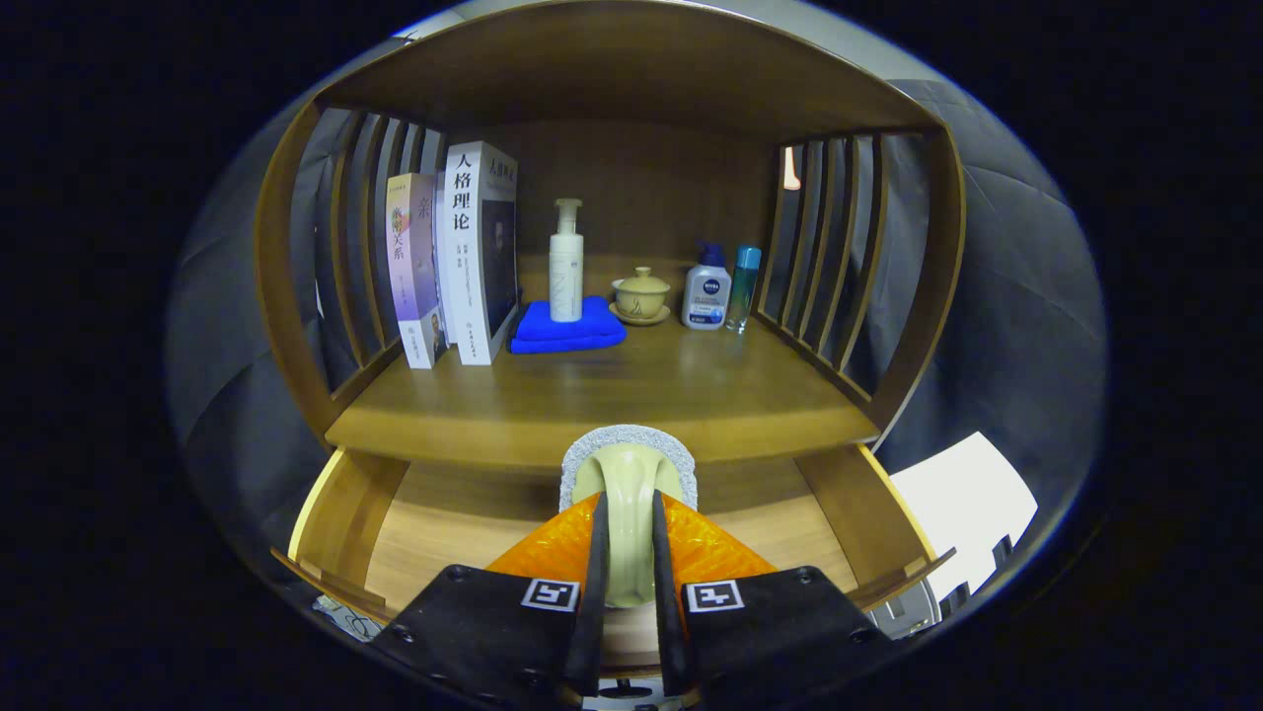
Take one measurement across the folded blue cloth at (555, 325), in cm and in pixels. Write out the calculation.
Actual size ≈ 12.3 cm
Edge pixels: (517, 329), (619, 320)
Size in pixels = sqrt((619 - 517)^2 + (329 - 320)^2) = 102 px
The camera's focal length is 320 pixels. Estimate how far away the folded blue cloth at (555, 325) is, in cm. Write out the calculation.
Distance = focal length * actual size / size in pixels = 320 * 12.3 / 102 = 38.6 cm
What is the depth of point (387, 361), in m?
0.30
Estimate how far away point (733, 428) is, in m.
0.26
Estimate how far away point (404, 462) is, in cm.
29.1
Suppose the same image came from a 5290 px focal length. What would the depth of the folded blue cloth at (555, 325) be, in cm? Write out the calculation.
Distance = focal length * actual size / size in pixels = 5290 * 12.3 / 102 = 637.9 cm
